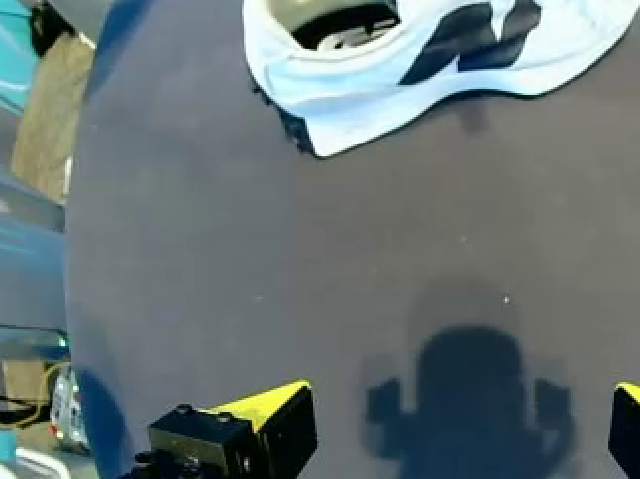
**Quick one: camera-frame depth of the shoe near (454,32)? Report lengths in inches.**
About 8 inches.

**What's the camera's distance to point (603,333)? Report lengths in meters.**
About 0.21 meters.

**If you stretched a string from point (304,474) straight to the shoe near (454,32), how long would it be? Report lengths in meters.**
About 0.30 meters.

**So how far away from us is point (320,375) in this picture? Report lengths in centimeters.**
About 27 centimeters.

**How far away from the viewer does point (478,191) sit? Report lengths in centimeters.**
About 25 centimeters.

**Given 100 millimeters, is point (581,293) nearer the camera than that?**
No.

